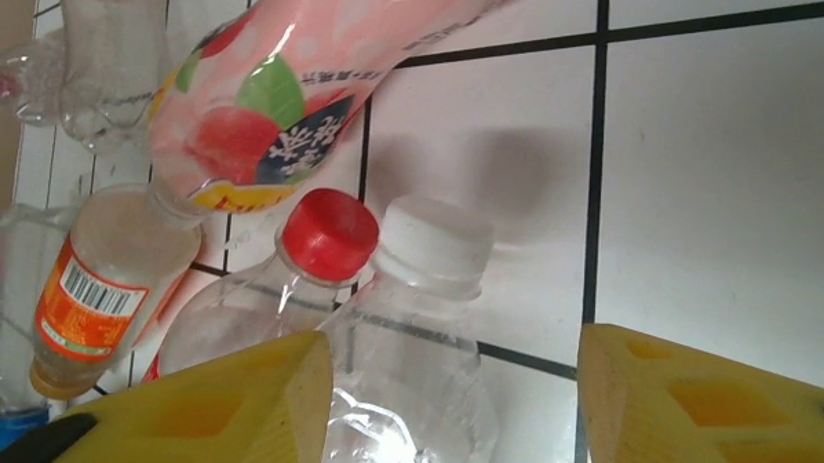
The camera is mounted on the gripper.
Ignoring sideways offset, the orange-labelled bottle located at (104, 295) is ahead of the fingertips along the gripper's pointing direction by 13 cm.
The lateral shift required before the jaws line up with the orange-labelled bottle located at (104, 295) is 16 cm left.
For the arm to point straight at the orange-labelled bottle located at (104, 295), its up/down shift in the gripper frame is 10 cm down.
